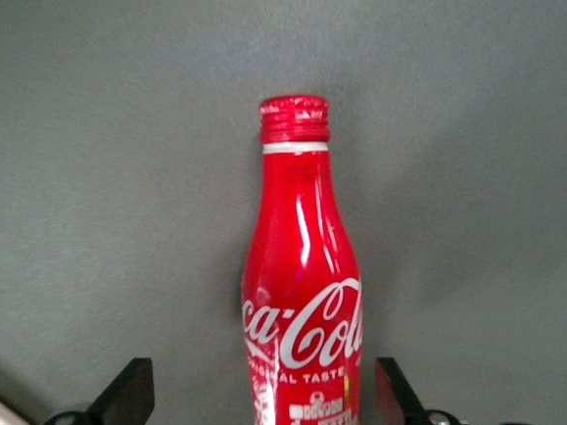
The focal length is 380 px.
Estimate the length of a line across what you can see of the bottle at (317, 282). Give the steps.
Actual size ≈ 4.6 cm
Edge pixels: (242, 282), (359, 282)
Size in pixels = 359 − 242 = 117 px
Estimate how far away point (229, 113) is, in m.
0.172
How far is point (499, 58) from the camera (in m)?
0.173
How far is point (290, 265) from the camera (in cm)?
13.6
